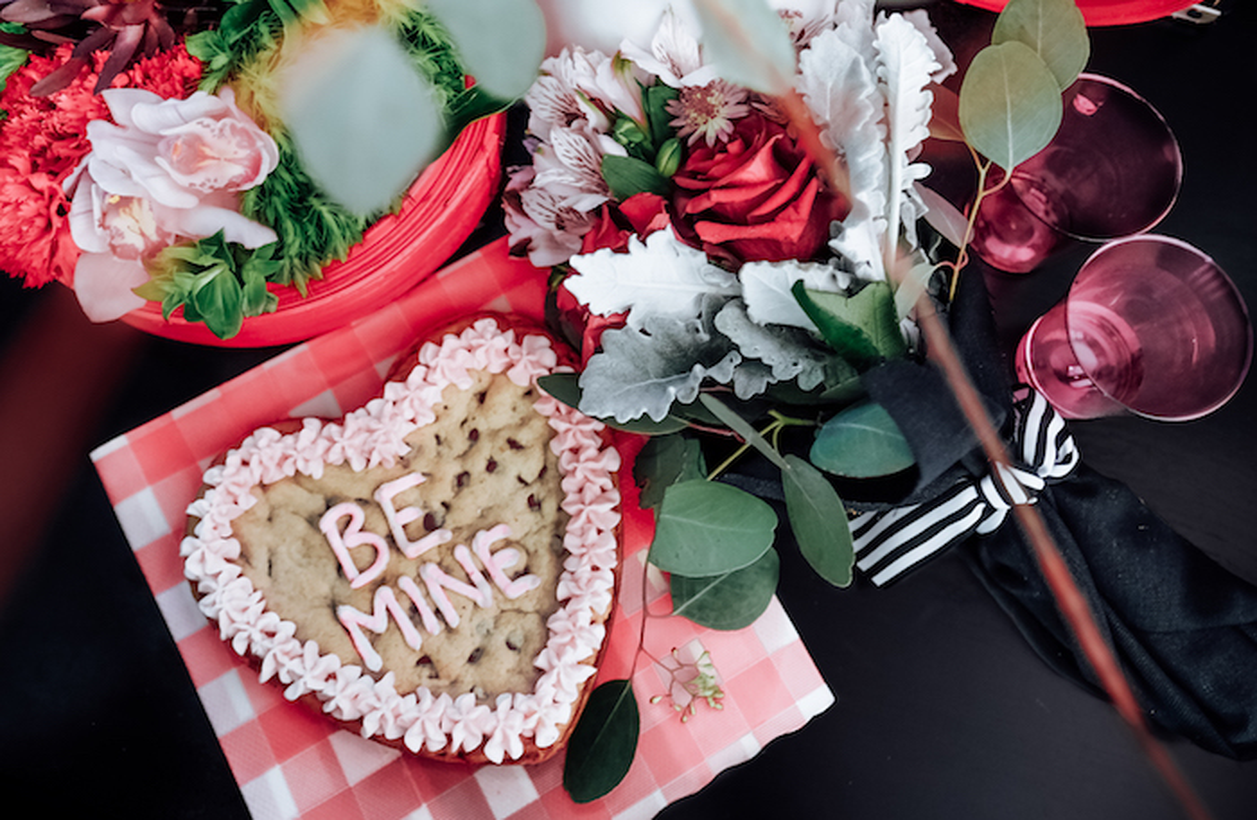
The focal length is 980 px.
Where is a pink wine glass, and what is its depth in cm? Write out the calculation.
Position in the image: (1141, 336)
Opposite edges: (1017, 365), (1247, 311)
Span in pixels = √((1247 - 1017)² + (365 - 311)²) = 236 px
True span ≈ 12.2 cm
Depth = focal length · true span / span in pixels = 980 · 12.2 / 236 = 50.7 cm
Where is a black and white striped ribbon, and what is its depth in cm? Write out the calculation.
Position in the image: (968, 497)
Opposite edges: (861, 569), (1067, 431)
Span in pixels = √((1067 - 861)² + (569 - 431)²) = 248 px
True span ≈ 12.4 cm
Depth = focal length · true span / span in pixels = 980 · 12.4 / 248 = 49.0 cm
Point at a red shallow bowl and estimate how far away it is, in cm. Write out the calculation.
Position in the image: (374, 255)
Opposite edges: (169, 338), (500, 173)
Span in pixels = √((500 - 169)² + (338 - 173)²) = 370 px
True span ≈ 19.0 cm
Depth = focal length · true span / span in pixels = 980 · 19.0 / 370 = 50.3 cm
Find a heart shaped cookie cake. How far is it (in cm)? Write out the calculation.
Position in the image: (422, 551)
Opposite edges: (210, 619), (616, 490)
Span in pixels = √((616 - 210)² + (619 - 490)²) = 426 px
True span ≈ 22.8 cm
Depth = focal length · true span / span in pixels = 980 · 22.8 / 426 = 52.5 cm
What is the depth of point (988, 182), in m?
0.54
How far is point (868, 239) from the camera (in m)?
0.37
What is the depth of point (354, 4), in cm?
42.3
